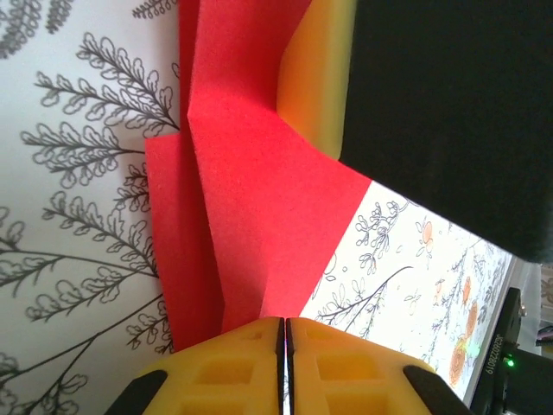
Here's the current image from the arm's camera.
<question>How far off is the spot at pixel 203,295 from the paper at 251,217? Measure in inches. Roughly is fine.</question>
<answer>~1 in</answer>
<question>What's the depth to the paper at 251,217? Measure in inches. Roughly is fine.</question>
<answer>Close to 4 in.</answer>
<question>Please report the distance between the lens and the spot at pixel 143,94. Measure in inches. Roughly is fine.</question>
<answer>Depth: 3 in.</answer>
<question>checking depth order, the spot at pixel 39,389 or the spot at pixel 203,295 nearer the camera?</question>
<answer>The spot at pixel 39,389.</answer>
